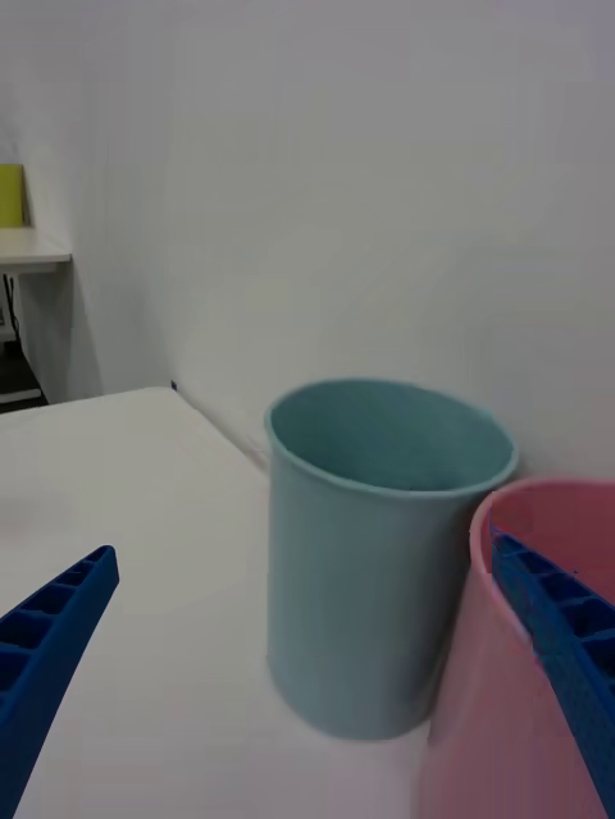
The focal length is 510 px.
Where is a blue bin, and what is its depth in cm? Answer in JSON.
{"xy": [370, 516], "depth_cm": 26.9}
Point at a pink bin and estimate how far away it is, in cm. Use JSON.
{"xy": [496, 730], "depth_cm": 21.5}
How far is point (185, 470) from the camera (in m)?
0.662
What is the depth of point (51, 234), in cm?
159.2
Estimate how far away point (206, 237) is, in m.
0.699
